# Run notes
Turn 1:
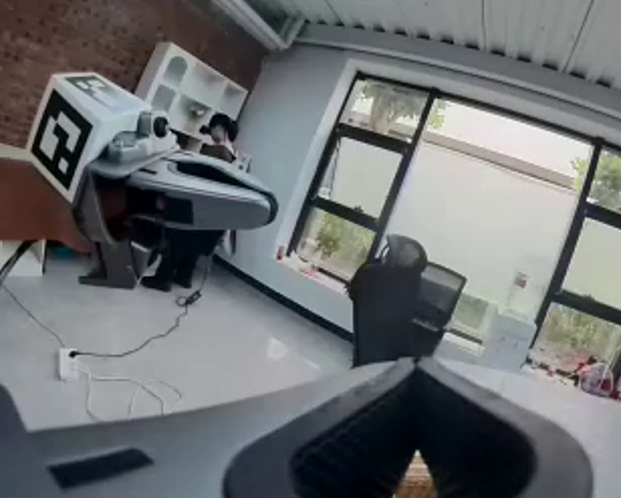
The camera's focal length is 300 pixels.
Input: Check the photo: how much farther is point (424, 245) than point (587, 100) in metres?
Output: 1.21 meters
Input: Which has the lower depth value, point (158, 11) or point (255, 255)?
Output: point (158, 11)
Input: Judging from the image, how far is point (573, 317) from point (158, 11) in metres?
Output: 4.72 meters
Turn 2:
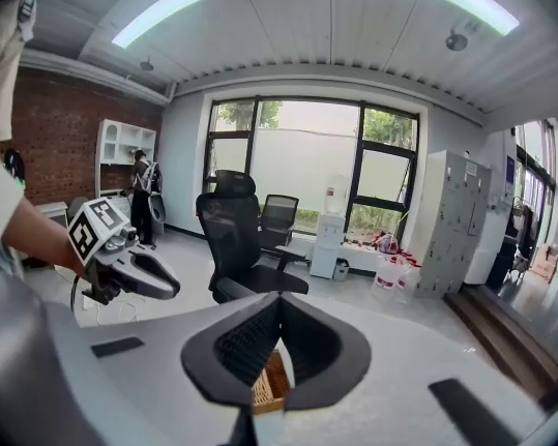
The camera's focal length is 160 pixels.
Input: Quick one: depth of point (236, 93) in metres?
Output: 2.15 meters
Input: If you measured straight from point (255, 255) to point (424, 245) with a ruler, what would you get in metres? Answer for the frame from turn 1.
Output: 1.80 meters
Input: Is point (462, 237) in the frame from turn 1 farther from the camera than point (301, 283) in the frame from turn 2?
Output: yes
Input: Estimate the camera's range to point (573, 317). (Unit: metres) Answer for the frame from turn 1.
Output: 2.04 meters
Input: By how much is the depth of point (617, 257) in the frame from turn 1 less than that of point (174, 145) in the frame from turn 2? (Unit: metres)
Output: 0.72 meters
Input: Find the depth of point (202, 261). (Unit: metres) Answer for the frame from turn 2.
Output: 2.06 meters
